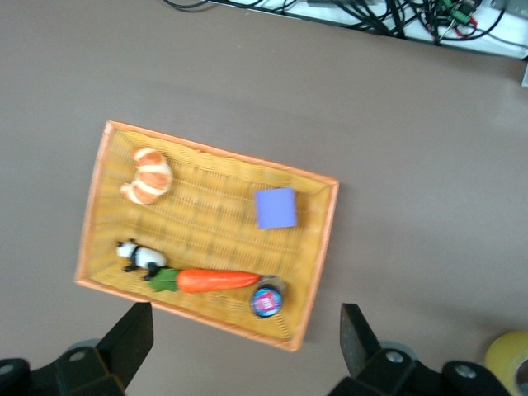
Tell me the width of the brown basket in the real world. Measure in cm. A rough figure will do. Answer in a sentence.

I'd say 28 cm.

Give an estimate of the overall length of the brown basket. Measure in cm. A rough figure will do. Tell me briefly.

Probably 40 cm.

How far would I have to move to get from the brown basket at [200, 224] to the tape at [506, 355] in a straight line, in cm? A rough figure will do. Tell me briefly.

Roughly 55 cm.

